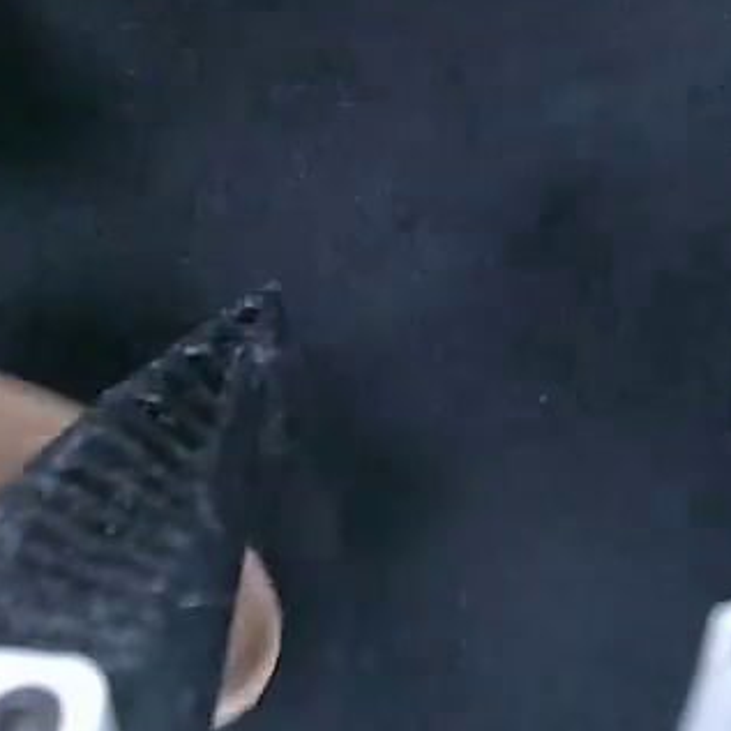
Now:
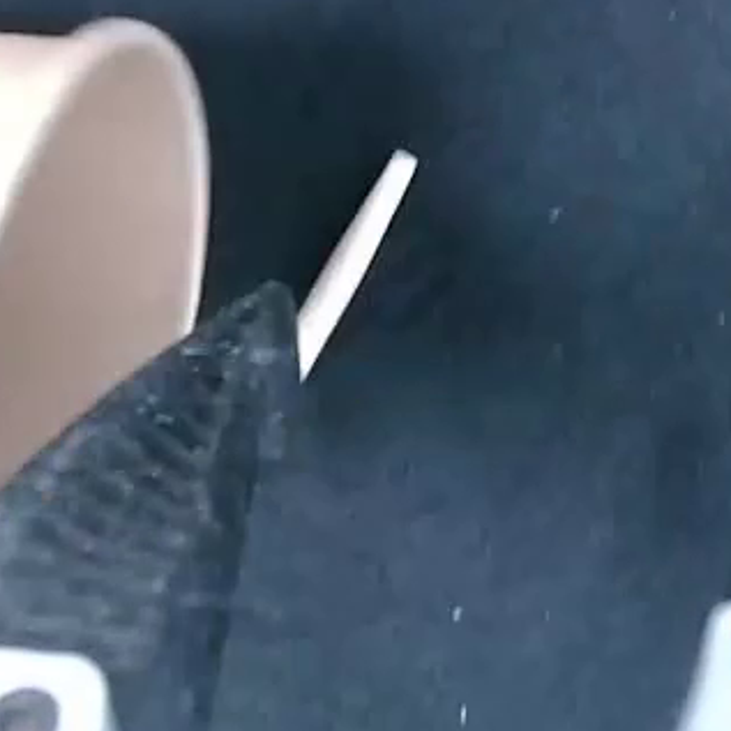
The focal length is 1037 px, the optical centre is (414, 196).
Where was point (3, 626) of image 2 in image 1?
on the gripper
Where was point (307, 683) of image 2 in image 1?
out of view
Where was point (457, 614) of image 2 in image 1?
out of view
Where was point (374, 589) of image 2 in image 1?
out of view
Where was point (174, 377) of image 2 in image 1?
on the gripper
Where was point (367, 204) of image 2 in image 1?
hidden
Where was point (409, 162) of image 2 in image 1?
hidden
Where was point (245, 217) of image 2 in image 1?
hidden
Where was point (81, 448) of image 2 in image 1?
on the gripper
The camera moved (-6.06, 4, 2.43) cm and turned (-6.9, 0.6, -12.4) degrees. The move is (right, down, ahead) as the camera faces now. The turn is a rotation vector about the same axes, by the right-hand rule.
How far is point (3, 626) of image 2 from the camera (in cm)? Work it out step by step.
In image 1: it moves with the camera, so can't triangulate
Depth by eye ≈ 8.2 cm
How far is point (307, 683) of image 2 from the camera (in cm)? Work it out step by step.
In image 1: out of view, so can't triangulate
Depth by eye ≈ 17.7 cm
